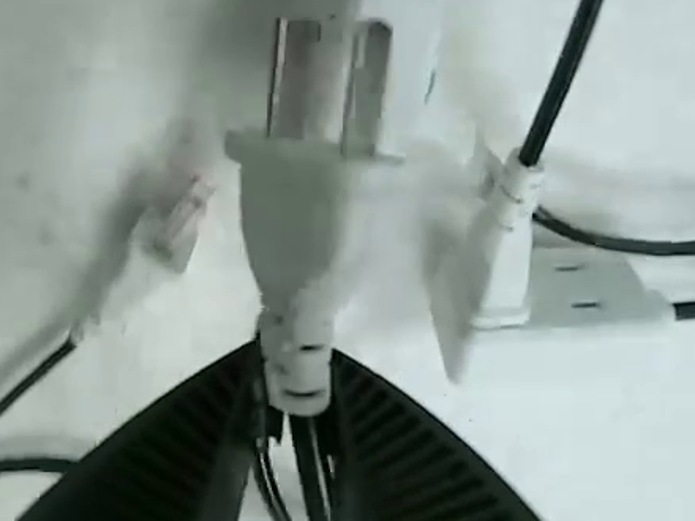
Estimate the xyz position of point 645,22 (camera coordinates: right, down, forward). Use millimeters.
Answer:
(70, -56, 175)

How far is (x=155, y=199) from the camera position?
0.18m

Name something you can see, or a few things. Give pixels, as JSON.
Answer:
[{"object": "white two-prong plug", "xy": [293, 201]}]

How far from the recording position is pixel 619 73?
0.18 m

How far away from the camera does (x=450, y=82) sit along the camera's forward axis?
175mm

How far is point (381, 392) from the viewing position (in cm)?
11.8

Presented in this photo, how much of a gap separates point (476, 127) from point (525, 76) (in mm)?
16

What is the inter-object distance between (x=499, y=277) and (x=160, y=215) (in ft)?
0.27

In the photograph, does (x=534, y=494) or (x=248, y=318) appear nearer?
(x=248, y=318)

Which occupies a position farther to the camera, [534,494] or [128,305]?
[534,494]

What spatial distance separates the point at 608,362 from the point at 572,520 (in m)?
0.08

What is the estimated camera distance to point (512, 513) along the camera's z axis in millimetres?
89

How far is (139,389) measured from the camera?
196 mm

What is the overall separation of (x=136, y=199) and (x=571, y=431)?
0.461 ft

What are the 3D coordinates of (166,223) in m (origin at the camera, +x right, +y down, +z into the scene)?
(-0.042, -0.009, 0.165)

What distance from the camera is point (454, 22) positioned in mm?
169

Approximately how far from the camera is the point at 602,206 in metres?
0.19

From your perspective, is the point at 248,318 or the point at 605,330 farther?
the point at 248,318
